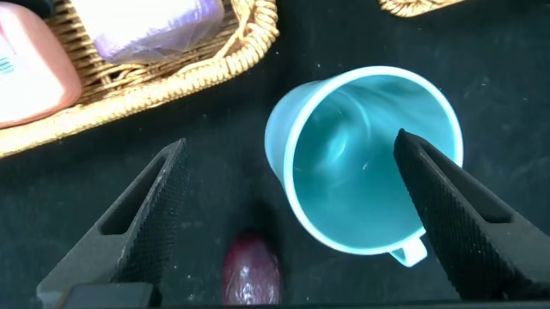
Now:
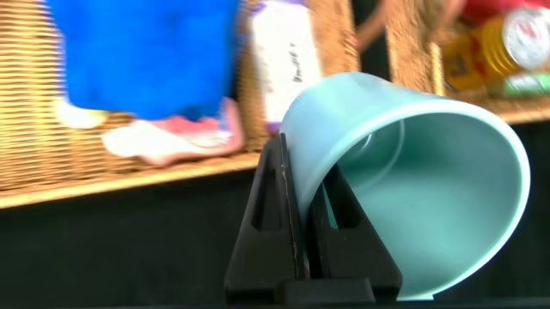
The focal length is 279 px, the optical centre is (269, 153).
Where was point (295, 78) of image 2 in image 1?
out of view
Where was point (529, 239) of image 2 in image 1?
out of view
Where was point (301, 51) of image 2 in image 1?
out of view
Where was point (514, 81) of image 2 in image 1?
out of view
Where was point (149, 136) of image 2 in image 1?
out of view
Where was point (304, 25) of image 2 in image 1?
out of view
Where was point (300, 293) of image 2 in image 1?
on the gripper
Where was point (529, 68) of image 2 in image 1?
out of view
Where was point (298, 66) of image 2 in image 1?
out of view
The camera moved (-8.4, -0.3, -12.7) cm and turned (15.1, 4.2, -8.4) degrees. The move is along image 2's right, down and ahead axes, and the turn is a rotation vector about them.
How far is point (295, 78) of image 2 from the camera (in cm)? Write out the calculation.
Same point in image 1: out of view, so can't triangulate
Depth ≈ 24.9 cm
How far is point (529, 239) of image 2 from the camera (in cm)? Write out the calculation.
Same point in image 1: out of view, so can't triangulate
Depth ≈ 39.6 cm
